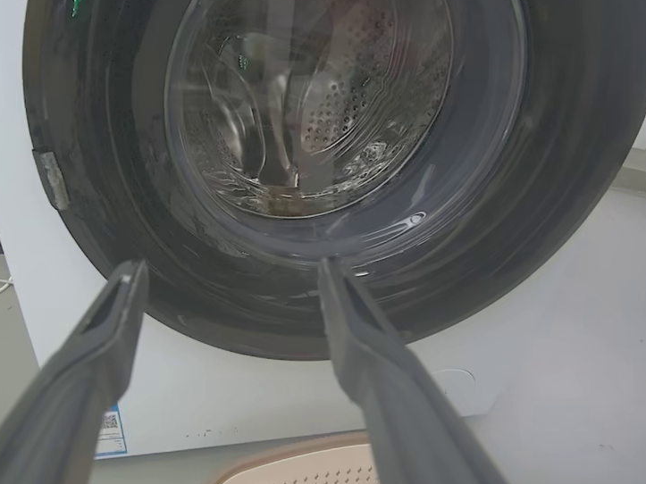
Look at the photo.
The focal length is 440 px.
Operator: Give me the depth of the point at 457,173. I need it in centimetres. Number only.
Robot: 45.8
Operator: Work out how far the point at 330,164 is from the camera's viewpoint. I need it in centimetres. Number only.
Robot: 46.4
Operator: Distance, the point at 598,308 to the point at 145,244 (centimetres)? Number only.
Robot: 99.4
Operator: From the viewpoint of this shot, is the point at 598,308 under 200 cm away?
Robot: yep
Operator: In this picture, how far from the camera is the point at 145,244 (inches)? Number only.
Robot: 14.5
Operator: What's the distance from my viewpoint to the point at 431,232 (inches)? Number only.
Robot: 18.5
